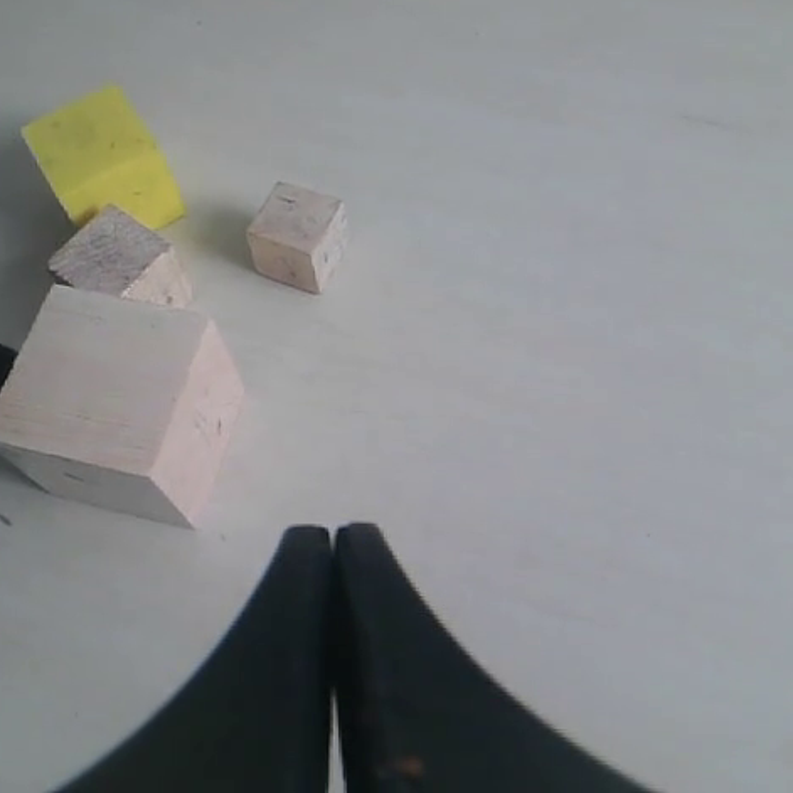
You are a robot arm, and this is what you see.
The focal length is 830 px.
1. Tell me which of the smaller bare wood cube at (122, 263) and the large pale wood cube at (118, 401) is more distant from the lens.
smaller bare wood cube
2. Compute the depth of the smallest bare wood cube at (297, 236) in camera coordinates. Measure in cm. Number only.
43.6
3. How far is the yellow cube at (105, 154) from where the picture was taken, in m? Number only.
0.453
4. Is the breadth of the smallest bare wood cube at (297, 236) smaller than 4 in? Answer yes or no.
Yes
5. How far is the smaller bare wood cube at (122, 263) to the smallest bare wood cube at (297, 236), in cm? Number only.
9.1
